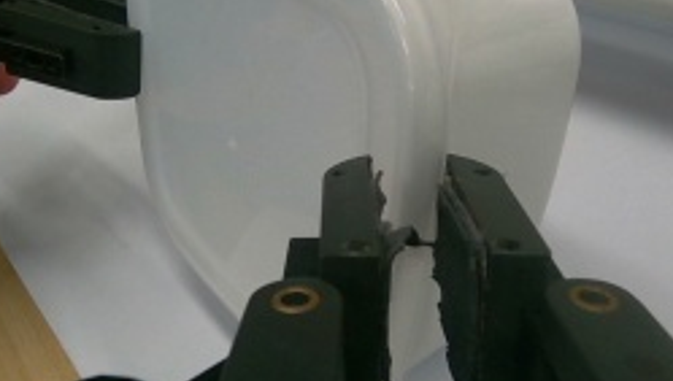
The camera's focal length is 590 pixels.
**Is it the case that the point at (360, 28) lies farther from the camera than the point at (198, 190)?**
Nope.

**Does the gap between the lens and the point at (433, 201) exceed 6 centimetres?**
Yep.

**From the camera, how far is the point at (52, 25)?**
17.8 centimetres.

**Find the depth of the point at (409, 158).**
10.0 centimetres.

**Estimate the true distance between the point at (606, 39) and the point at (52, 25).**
19.8 centimetres.

